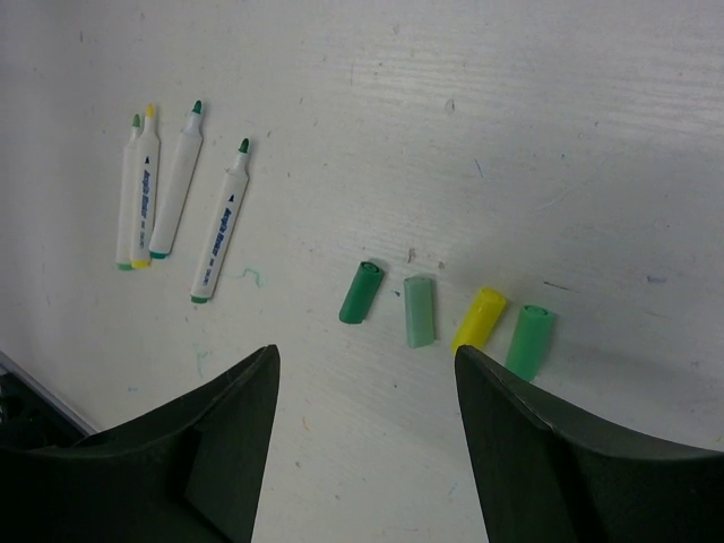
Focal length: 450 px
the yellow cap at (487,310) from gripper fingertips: 2.3 in
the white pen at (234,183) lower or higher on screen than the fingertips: higher
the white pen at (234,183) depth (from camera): 9.6 in
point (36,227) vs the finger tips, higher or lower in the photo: higher
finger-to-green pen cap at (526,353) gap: 2.7 in
